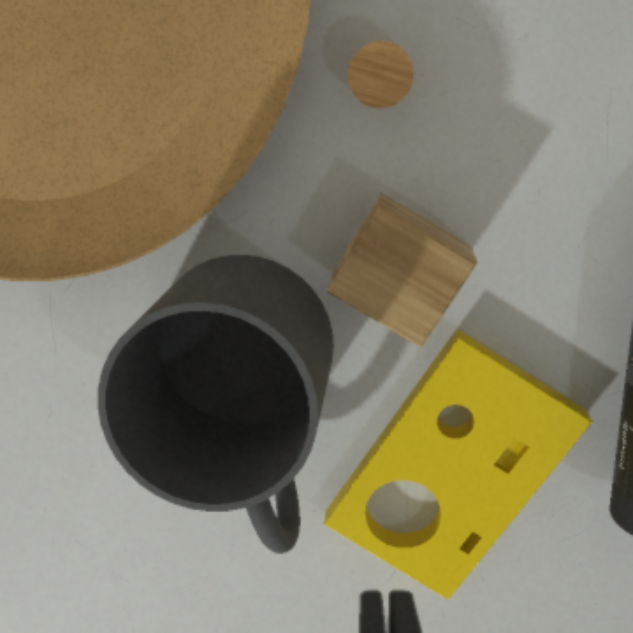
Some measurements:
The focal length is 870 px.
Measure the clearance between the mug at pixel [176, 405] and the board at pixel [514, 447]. 0.8 inches
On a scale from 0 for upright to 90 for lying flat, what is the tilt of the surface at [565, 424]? 90 deg
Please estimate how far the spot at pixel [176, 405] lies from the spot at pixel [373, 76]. 6.4 inches
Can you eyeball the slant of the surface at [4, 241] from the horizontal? 25 deg
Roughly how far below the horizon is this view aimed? 73 deg
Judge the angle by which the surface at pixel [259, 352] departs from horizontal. 0 deg
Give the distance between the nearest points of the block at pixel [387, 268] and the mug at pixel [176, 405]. 0.4 inches
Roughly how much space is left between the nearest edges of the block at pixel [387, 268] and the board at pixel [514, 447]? 0.6 inches
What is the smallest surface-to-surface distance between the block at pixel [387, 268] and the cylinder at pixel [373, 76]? 1.4 inches
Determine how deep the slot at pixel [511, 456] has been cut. 0.2 inches
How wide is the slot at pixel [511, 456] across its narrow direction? 0.3 inches
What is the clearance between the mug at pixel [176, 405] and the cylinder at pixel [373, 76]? 3.0 inches
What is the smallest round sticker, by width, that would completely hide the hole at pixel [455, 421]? 0.6 inches
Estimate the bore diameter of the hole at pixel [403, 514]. 1.3 inches
